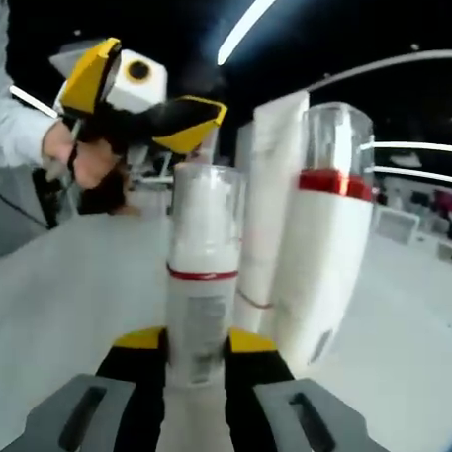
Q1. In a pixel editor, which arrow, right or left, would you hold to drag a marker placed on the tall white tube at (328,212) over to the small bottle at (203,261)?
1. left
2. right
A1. 1.

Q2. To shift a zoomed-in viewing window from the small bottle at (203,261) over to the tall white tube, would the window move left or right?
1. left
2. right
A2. 2.

